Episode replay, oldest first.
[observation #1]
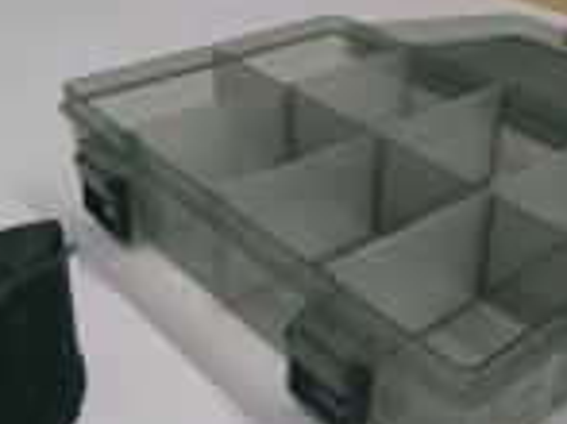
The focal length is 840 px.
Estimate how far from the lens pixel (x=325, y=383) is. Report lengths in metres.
0.206 m

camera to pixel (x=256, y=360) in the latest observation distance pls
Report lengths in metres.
0.245 m

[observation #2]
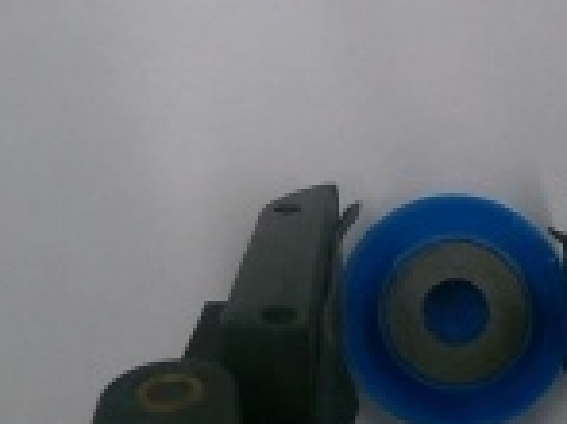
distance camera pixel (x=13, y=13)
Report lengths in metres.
0.122 m

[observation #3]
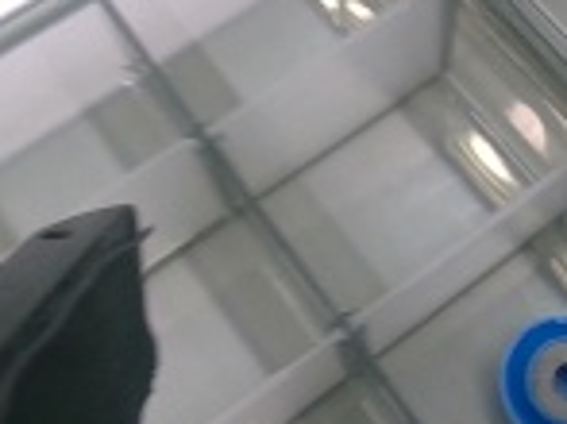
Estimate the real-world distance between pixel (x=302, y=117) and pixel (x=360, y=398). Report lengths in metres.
0.064 m

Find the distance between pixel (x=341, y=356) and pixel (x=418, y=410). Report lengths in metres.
0.031 m

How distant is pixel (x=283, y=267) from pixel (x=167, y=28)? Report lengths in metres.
0.067 m

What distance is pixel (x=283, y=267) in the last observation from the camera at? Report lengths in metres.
0.201 m

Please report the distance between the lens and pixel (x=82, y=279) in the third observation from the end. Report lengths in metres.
0.279 m

